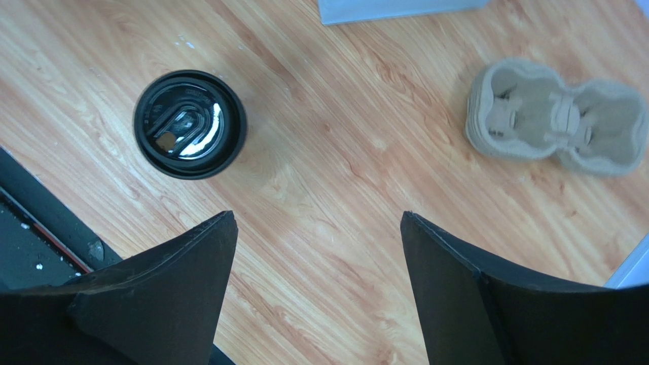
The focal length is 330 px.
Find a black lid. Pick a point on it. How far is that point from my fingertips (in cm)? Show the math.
Where the fingertips would meet: pixel (319, 218), depth ≈ 14.9 cm
Black lid: pixel (190, 123), depth ≈ 25.2 cm
Forward = object depth - fingertip depth = 25.2 - 14.9 = 10.3 cm
Right of the fingertips ≈ -10.0 cm
Down from the fingertips ≈ -6.2 cm
Distance = sqrt(forward^2 + right^2 + down^2) = sqrt(10.3^2 + (-10.0)^2 + (-6.2)^2) = 15.6 cm
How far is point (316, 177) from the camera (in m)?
0.381
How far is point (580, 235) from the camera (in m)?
0.436
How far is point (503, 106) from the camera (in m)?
0.392
